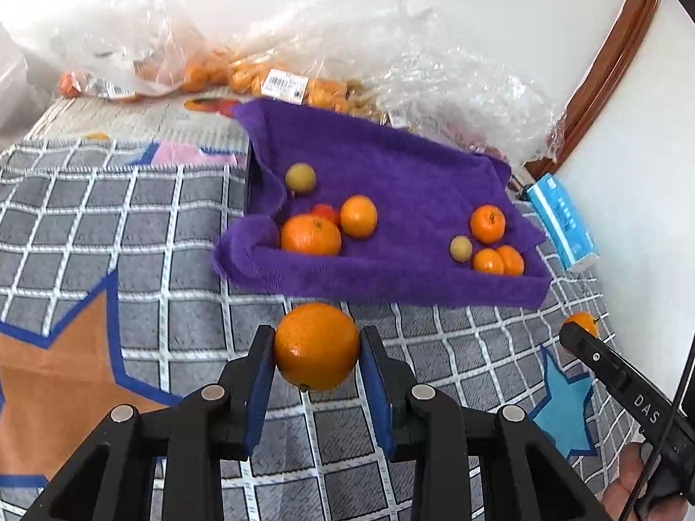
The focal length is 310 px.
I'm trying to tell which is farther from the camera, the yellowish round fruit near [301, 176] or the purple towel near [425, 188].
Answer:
The purple towel
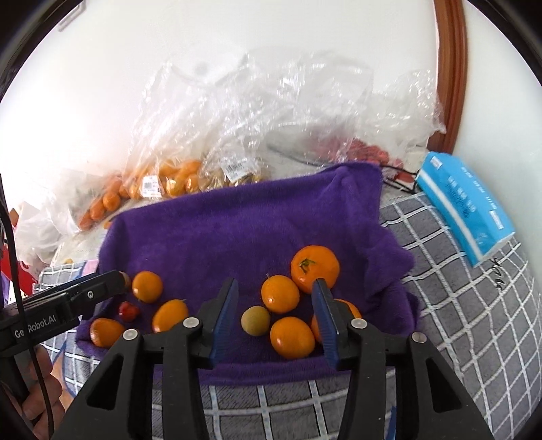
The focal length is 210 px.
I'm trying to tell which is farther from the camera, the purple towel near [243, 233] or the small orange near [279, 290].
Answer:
The purple towel
